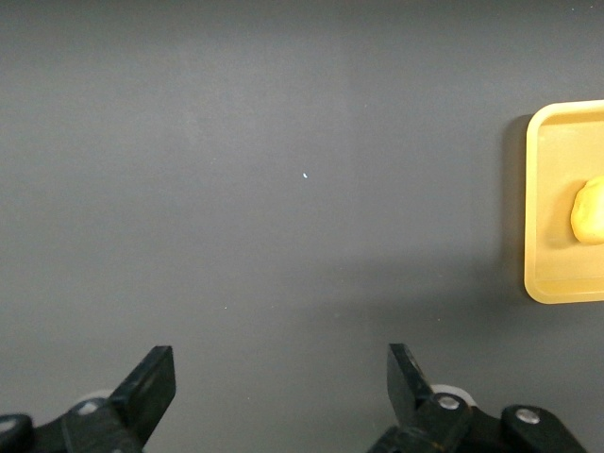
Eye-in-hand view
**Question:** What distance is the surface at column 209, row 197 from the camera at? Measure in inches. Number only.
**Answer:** 20.0

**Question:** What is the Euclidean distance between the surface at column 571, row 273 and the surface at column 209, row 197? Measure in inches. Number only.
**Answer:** 20.5

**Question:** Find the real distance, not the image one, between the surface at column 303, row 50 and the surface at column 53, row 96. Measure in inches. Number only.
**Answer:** 13.5

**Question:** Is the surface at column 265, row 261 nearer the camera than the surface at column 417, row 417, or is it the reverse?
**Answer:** surface at column 417, row 417

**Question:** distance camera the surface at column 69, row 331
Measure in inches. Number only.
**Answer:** 21.1

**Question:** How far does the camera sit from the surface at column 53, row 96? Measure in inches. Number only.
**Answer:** 19.3

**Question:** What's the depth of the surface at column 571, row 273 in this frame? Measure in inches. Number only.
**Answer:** 20.2

